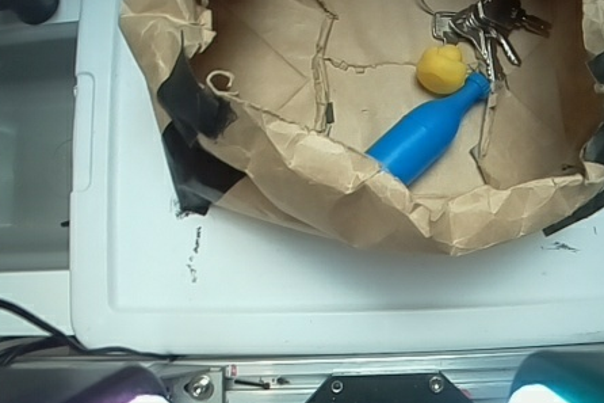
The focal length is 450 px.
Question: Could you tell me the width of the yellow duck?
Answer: 3 centimetres

